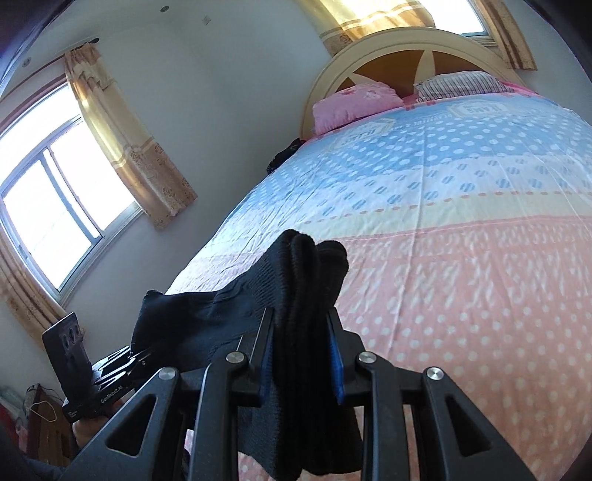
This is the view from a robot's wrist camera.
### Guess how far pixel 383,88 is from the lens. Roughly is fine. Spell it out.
Three feet

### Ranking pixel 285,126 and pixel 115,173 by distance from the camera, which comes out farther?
Pixel 285,126

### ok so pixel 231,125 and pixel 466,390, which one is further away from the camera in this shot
Pixel 231,125

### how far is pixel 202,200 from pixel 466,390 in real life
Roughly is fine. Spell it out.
Six feet

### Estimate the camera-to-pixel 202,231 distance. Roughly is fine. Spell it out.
Five feet

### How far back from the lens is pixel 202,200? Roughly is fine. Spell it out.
Five feet

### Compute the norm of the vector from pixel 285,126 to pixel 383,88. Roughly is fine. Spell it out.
Four feet

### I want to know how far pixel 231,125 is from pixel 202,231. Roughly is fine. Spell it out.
Four feet

